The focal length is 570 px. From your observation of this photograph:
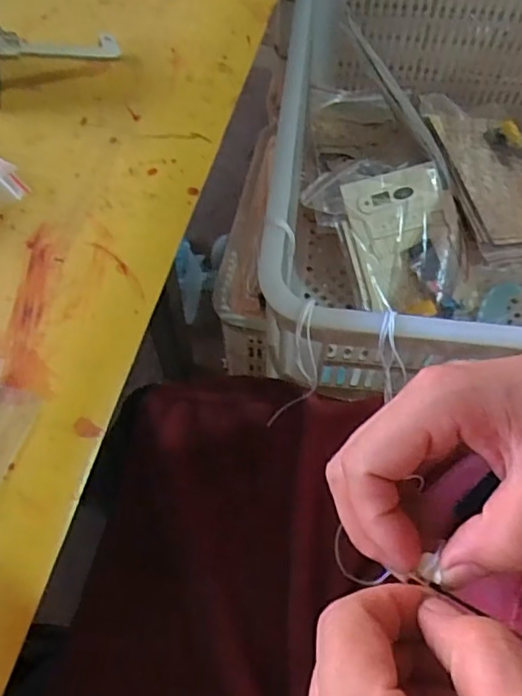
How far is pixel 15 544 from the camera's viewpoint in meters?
0.25

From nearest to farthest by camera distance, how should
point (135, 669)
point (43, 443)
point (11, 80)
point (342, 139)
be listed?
point (43, 443) < point (135, 669) < point (11, 80) < point (342, 139)

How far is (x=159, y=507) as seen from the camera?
1.431 feet

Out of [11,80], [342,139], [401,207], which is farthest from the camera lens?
[342,139]

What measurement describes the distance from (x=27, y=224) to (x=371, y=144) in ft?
2.24

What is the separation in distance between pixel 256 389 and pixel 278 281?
11.2 cm

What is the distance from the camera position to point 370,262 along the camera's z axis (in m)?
0.76

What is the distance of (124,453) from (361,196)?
488 mm

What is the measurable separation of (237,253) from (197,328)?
0.34 metres

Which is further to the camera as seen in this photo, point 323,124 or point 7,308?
point 323,124

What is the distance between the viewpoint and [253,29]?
46.5cm

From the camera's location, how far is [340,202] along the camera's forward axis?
768 millimetres

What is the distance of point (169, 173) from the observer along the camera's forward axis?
0.37 metres

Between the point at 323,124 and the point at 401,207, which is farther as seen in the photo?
the point at 323,124

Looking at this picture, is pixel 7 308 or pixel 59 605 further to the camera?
pixel 59 605

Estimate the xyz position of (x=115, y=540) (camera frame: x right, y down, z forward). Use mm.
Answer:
(-108, 143, 423)

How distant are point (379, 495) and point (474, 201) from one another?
68.2 centimetres

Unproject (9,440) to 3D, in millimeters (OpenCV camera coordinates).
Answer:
(-120, 44, 272)

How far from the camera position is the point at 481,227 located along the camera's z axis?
2.565 ft

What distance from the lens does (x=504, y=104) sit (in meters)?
0.94

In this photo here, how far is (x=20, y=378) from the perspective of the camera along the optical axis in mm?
287

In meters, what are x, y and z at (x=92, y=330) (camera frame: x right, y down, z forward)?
(-0.091, -0.009, 0.306)

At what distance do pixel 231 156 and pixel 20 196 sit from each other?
1.11 metres
